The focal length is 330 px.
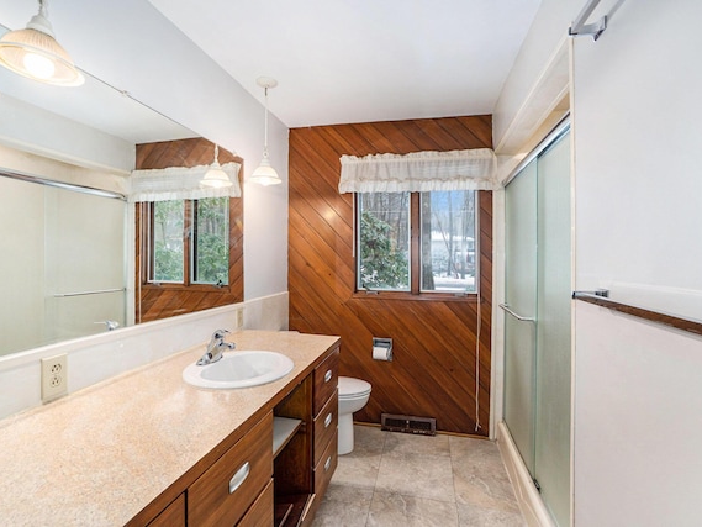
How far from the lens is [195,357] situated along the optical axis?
1.57m

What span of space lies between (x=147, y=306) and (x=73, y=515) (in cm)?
96

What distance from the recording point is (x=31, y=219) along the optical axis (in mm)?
1021

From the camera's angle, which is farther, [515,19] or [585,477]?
[515,19]

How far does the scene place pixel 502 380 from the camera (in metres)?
2.41

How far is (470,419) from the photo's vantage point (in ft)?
8.15

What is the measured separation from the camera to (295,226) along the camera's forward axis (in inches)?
109

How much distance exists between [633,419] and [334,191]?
2.30 m

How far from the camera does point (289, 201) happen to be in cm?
278

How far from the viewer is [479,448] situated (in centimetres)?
234

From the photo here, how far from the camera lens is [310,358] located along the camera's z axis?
152 centimetres

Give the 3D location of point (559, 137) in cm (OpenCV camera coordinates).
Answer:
(86, -52, 136)

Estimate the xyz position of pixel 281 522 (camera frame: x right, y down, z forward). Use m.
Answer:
(-0.28, 1.06, 1.35)

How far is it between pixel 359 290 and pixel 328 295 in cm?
26

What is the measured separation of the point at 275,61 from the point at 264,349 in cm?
158

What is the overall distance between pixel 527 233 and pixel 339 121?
164cm

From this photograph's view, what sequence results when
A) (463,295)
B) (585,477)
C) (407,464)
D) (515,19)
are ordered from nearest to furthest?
(585,477) < (515,19) < (407,464) < (463,295)

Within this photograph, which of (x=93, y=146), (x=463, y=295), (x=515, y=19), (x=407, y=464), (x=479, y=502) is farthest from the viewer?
(x=463, y=295)

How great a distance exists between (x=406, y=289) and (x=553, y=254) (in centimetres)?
132

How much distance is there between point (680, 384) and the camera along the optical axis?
24.5 inches

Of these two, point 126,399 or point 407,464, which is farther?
point 407,464

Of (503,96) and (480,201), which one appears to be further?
(480,201)

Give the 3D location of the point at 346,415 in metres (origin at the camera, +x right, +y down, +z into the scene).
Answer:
(-0.03, 1.03, 2.24)
